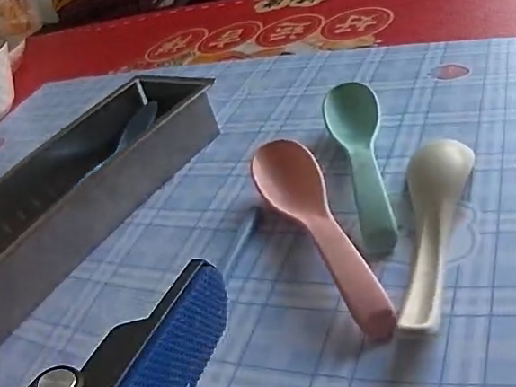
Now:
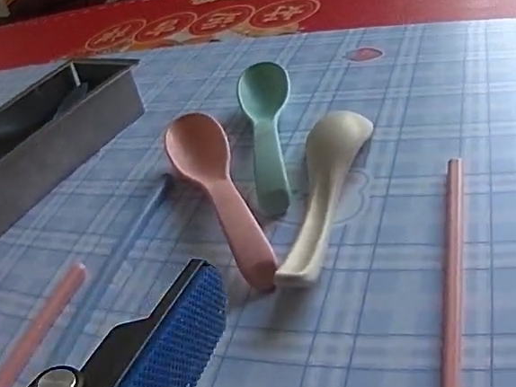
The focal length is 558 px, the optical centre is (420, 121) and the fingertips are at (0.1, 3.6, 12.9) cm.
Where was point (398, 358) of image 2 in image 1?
out of view
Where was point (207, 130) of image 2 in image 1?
[298, 160]
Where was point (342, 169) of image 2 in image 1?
[450, 204]
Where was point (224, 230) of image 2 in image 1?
[331, 272]
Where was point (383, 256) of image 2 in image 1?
[503, 300]
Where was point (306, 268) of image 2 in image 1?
[429, 316]
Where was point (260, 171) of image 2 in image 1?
[363, 206]
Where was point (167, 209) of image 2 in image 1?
[260, 245]
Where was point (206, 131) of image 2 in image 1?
[297, 161]
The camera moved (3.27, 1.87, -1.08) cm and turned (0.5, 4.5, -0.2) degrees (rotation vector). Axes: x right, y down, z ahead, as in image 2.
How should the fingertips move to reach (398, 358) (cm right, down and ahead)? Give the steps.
Match in image 1: out of view, so can't triangulate
Depth by eye ≈ 18.7 cm
Right of the camera ≈ -0.8 cm
Down from the camera ≈ 8.5 cm
From the fingertips = (right, down, depth) - fingertips = (-0.8, 8.5, 18.7) - (0.1, 3.6, 12.9) = (-0.9, 4.9, 5.8) cm
Would closing now pinch that exact spot? no
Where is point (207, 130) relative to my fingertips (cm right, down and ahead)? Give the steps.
Match in image 1: (298, 160)
Lens distortion: too large to triangulate
Depth by eye ≈ 31.3 cm
Right of the camera ≈ -12.6 cm
Down from the camera ≈ 0.6 cm
From the fingertips = (right, down, depth) - fingertips = (-12.6, 0.6, 31.3) - (0.1, 3.6, 12.9) = (-12.7, -3.0, 18.4) cm
Would closing now pinch that exact spot? no
